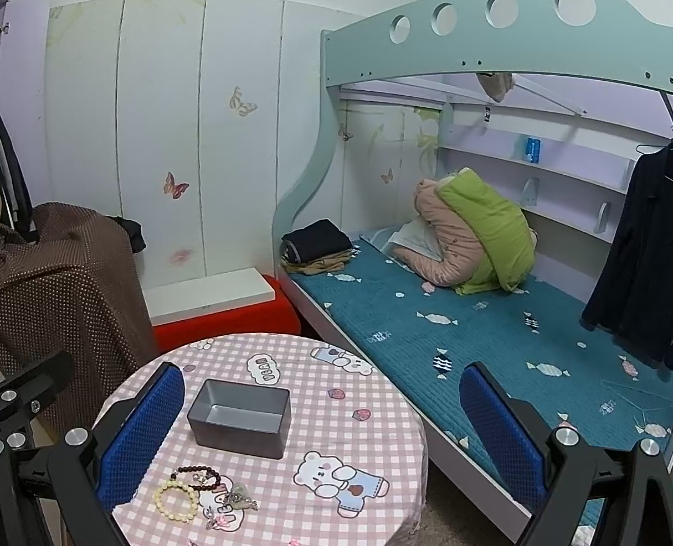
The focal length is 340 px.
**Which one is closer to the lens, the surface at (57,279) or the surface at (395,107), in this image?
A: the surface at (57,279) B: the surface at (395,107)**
A: the surface at (57,279)

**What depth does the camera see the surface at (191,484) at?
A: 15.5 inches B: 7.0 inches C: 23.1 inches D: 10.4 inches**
A: 15.5 inches

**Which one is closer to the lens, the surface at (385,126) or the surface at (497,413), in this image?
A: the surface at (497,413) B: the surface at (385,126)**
A: the surface at (497,413)

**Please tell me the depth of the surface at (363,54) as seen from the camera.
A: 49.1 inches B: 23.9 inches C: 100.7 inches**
A: 49.1 inches

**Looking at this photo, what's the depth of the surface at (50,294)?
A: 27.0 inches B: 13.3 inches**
A: 27.0 inches

